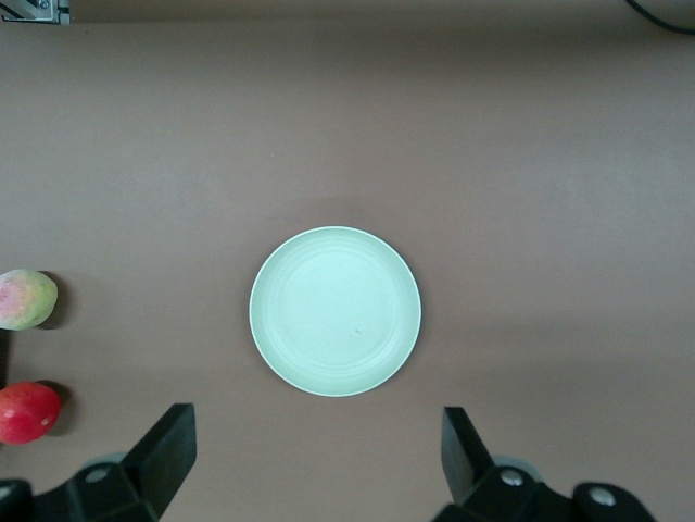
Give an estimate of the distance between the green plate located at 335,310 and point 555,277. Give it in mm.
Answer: approx. 304 mm
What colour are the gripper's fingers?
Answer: Black
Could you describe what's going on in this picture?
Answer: A pale mint-green round plate sits empty in the middle of a plain greyish-beige surface. Two fruit-like objects, one red and one pale yellow-green with a pink blush, are partly cut off at the left edge. Dark gripper fingers reach in from the bottom corners.
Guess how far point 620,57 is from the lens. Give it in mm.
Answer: approx. 557 mm
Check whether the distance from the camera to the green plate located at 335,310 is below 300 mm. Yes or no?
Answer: no
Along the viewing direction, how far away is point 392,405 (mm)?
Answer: approx. 581 mm
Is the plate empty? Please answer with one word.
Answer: Yes
